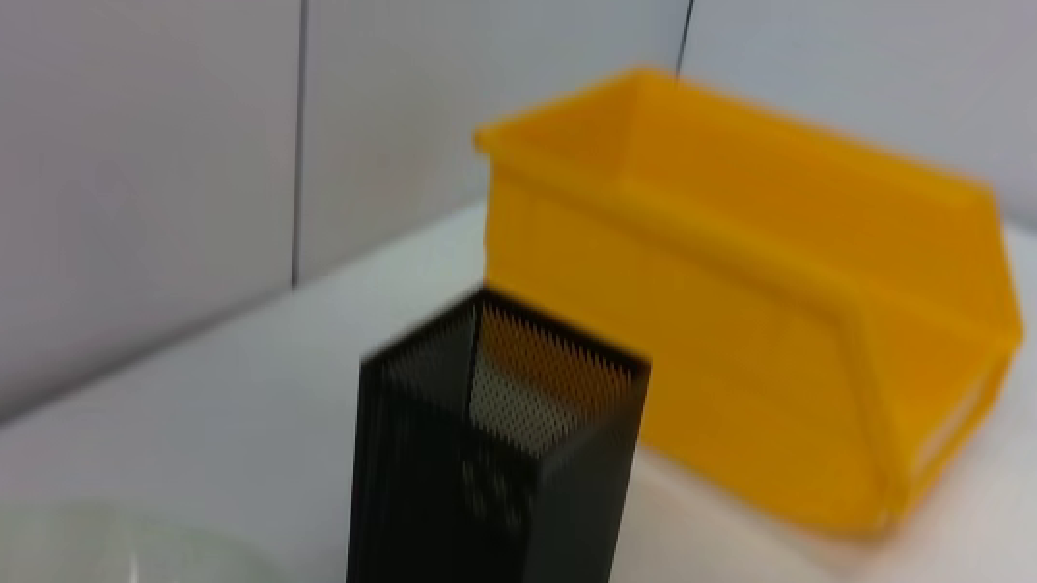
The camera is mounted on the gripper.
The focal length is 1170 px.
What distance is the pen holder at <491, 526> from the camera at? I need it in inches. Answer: 14.7 in
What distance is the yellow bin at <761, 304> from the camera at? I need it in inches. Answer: 18.4 in
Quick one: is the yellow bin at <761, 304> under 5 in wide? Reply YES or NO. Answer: NO
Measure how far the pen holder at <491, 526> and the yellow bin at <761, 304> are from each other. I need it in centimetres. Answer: 16.0 cm
